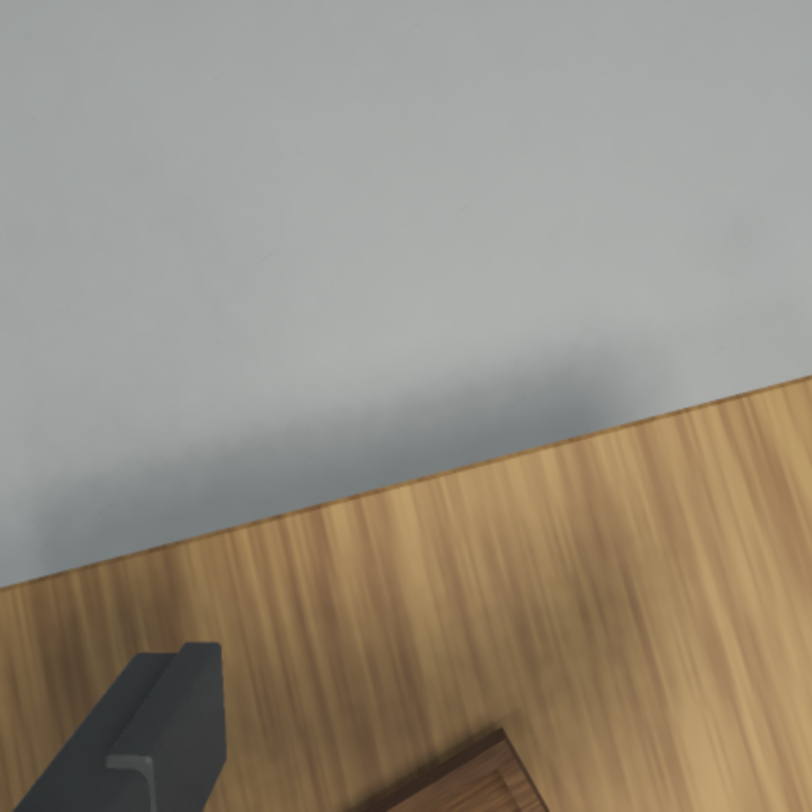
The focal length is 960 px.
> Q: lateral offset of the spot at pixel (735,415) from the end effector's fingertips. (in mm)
It's 81 mm to the right.
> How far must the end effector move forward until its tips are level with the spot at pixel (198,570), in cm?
Looks like 16.8 cm.
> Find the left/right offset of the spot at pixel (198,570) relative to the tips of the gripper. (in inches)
4.2 in to the left or so.
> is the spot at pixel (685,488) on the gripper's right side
Yes
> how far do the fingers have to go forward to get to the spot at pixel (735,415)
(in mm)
188 mm ahead.
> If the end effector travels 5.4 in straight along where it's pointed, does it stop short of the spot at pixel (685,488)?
Yes
